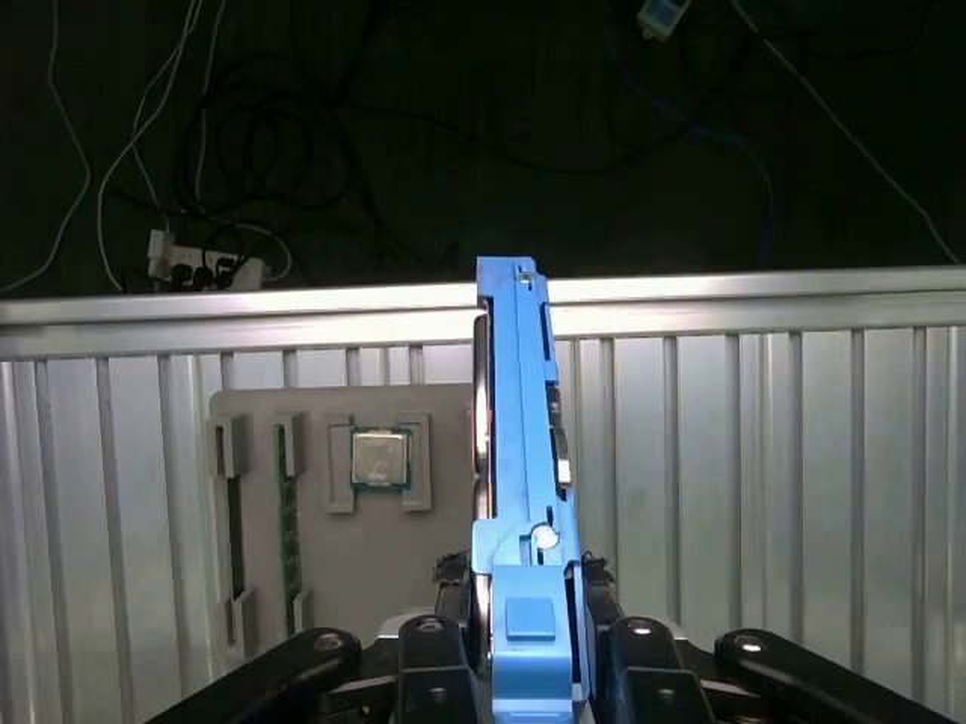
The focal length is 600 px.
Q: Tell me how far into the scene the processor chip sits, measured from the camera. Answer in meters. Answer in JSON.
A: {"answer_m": 0.358}
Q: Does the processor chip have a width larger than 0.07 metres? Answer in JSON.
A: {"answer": false}
